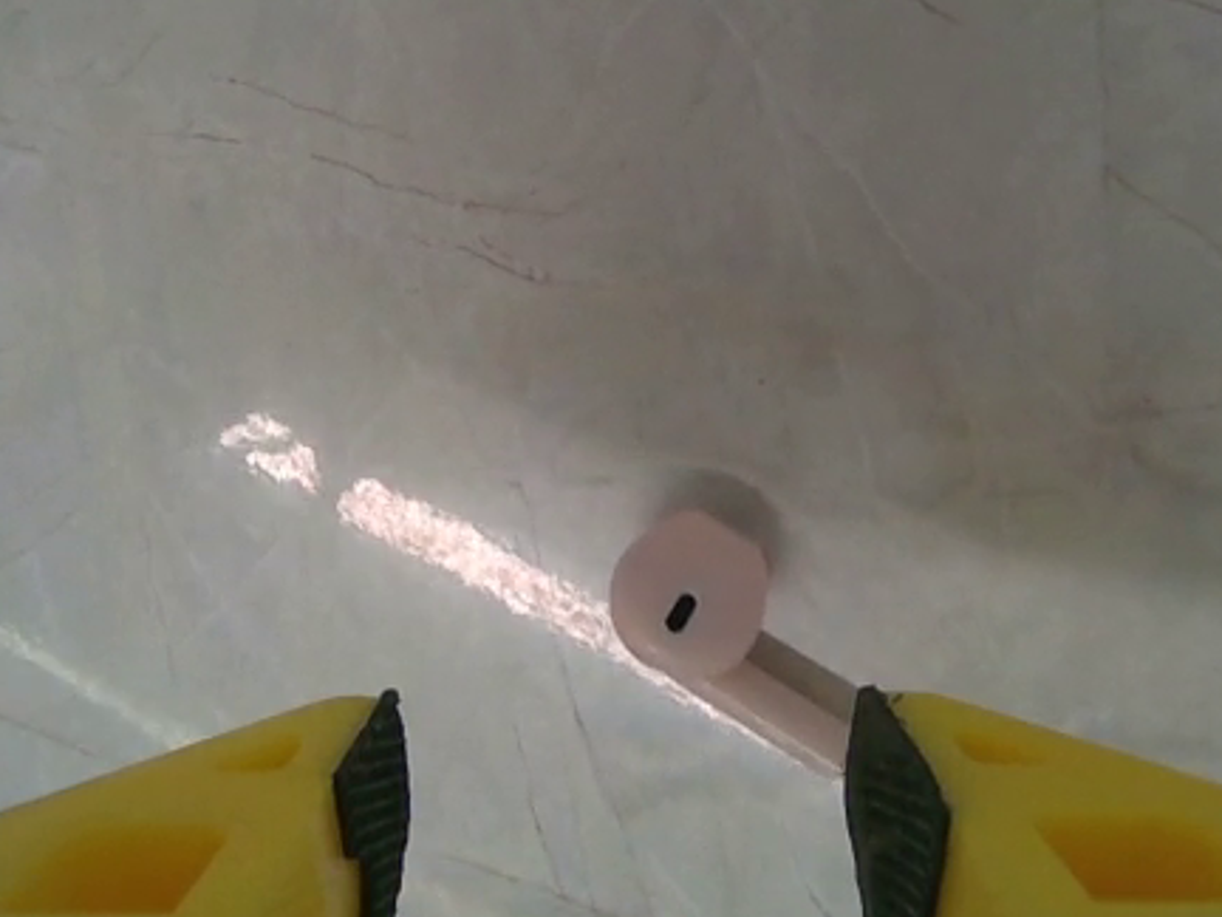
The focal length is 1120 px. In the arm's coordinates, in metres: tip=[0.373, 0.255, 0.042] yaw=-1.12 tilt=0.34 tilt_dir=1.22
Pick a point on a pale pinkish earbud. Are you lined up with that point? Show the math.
Pale pinkish earbud: pixel (697, 615)
Spot straight below the gripper: (667, 651)
Error right in the picture ≈ 0.003 m
Error up in the picture ≈ 0.003 m
Picture right, in the arm's axes = (cos(yaw), sin(yaw)) = (cos(-1.12), sin(-1.12)) = (0.436, -0.900)
Picture up, in the arm's axes = (-sin(yaw), cos(yaw)) = (0.900, 0.436)
Move = error right × picture right + error up × picture up = 0.003 × (0.436, -0.900) + 0.003 × (0.900, 0.436) = (0.004, -0.001) m
Goal = tip + move = (0.373, 0.255) + (0.004, -0.001) = (0.377, 0.254) m
Distance to move = √(0.004² + (-0.001)²) = 0.004 m
Lined up (within 0.02 m)? 0.004 < 0.02, so yes
